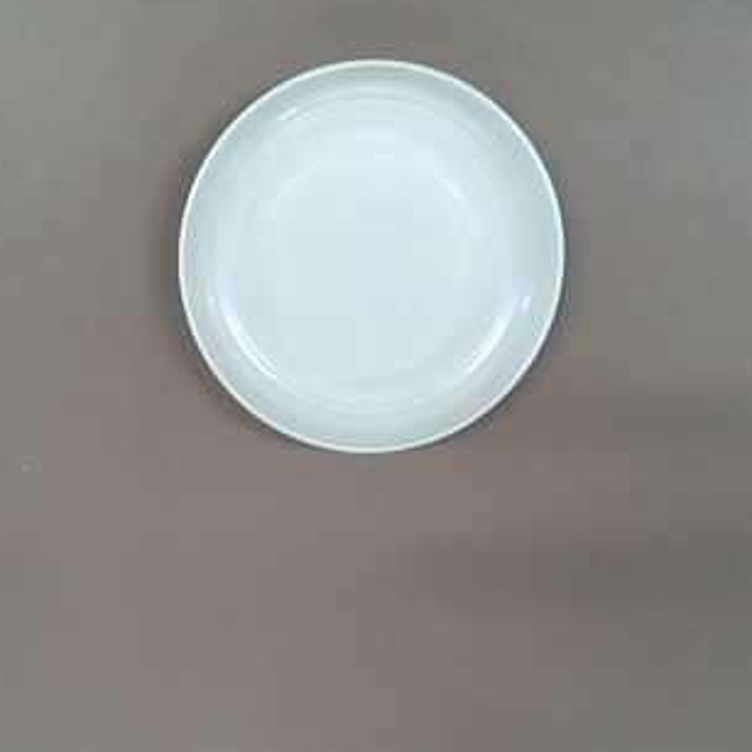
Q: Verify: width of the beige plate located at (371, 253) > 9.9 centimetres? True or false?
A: True.
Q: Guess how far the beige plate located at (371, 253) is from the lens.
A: Estimated at 50.3 centimetres.
